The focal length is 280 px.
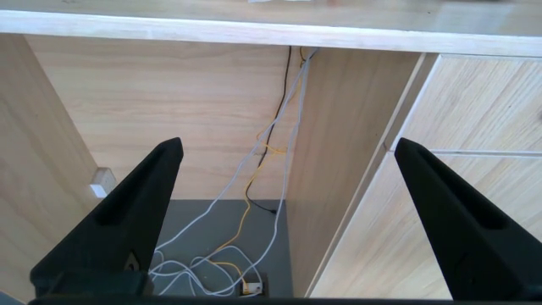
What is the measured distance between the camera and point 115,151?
97.2cm

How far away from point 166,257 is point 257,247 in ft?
1.101

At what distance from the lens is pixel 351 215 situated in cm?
45.0

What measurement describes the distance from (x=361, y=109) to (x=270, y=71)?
0.400m

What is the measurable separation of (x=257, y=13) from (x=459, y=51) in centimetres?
19.8

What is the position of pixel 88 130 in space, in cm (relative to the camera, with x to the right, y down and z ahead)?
(-58.0, -9.7, 90.0)

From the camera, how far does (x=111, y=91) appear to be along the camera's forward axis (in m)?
0.796

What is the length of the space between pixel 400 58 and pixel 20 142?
0.843 metres

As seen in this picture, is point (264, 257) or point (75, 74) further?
point (264, 257)

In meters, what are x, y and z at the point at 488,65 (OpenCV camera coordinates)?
(0.226, -0.098, 0.280)

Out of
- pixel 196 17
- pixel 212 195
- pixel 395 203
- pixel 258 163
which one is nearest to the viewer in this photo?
pixel 196 17

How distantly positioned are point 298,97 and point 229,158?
13.81 inches

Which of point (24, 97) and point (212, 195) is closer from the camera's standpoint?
point (24, 97)

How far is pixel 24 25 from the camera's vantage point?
24.4 centimetres

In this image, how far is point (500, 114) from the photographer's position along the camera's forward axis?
1.107 ft

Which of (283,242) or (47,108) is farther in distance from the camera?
(283,242)

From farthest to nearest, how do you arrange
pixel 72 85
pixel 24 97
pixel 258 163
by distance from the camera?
pixel 258 163 → pixel 72 85 → pixel 24 97

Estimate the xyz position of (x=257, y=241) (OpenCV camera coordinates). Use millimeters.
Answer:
(-38, 312, 1071)

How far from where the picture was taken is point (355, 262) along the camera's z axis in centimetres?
56.6

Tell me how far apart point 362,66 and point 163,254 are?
95.4 cm

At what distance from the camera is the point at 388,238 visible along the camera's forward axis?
494mm

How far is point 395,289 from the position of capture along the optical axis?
2.216 feet

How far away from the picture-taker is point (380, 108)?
0.355m
